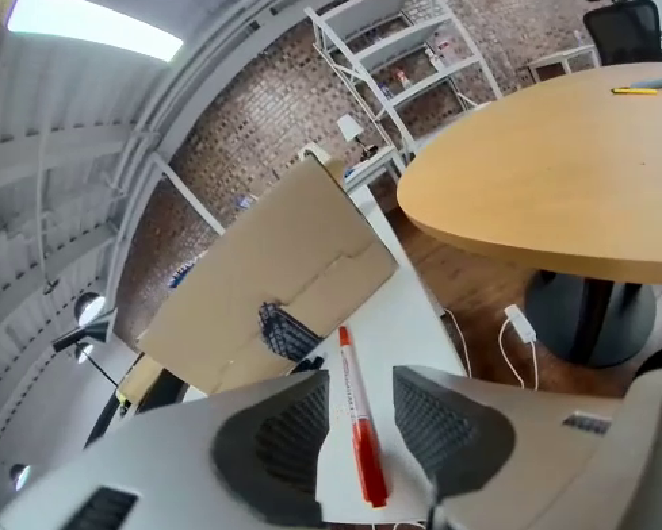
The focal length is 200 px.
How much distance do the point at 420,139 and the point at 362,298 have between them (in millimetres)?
2050

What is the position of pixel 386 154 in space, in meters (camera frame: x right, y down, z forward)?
(0.378, -0.788, 1.302)

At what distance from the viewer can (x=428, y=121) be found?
1.676 m

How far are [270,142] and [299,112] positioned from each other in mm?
431

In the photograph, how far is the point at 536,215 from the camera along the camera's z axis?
13.7cm

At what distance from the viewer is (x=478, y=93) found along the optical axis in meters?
1.452

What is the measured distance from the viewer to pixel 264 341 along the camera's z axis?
0.175m

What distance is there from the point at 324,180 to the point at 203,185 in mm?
2667

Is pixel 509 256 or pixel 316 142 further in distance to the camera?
pixel 316 142

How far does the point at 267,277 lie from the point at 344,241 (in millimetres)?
69

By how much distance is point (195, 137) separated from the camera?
188.7cm

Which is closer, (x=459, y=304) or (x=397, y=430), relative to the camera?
(x=397, y=430)

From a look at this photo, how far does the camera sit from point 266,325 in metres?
0.172

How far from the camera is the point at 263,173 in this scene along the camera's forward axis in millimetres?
2098

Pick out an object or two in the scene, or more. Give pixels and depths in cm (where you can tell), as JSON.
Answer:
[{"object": "red marker", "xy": [359, 418]}, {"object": "white table", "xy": [414, 319], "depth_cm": 14.4}, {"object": "cardboard box", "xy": [261, 275], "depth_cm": 16.1}]

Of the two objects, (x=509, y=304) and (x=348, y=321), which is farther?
(x=509, y=304)

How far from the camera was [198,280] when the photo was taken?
0.499 ft

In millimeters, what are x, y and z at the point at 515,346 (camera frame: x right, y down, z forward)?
(820, 378, 663)
